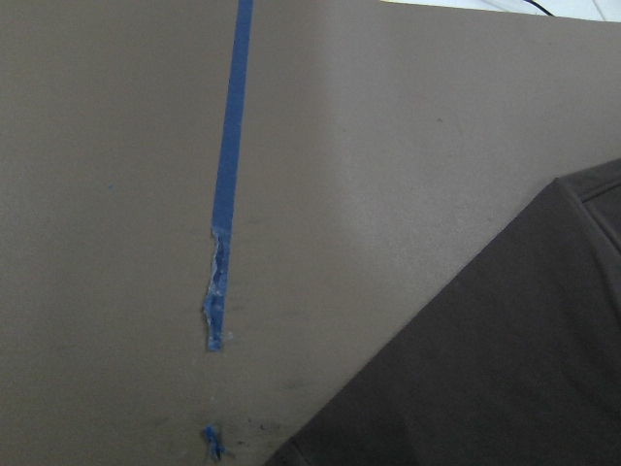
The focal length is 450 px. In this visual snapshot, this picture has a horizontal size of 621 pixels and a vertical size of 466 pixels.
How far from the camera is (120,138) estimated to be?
9.49 inches

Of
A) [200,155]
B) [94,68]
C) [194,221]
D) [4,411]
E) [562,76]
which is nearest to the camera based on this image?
[4,411]

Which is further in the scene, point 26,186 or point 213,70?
point 213,70

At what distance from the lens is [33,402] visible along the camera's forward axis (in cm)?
17.1

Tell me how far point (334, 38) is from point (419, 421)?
240mm

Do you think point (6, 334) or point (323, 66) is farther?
point (323, 66)

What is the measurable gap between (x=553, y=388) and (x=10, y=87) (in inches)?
12.48

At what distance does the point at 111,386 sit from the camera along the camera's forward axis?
0.579ft

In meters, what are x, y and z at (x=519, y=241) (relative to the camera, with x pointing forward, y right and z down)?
(0.229, 0.106, 0.003)

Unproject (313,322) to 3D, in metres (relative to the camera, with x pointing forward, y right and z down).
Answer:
(0.197, 0.001, 0.038)

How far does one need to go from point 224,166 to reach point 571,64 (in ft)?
0.819

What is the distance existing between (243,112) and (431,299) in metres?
0.146

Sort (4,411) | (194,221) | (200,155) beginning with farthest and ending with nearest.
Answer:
1. (200,155)
2. (194,221)
3. (4,411)

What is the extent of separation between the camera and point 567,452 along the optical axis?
179 mm

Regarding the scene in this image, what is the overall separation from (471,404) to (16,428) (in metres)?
0.176

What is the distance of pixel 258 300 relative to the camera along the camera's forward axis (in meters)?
0.200

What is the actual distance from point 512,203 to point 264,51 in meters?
0.176

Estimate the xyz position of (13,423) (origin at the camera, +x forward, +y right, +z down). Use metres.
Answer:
(0.167, -0.111, 0.070)

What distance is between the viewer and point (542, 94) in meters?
0.290

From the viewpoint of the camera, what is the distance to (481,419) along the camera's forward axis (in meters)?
0.183

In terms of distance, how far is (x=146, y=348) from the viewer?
185 mm

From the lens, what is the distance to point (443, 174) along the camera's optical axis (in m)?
0.248

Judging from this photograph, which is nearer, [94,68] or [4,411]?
[4,411]
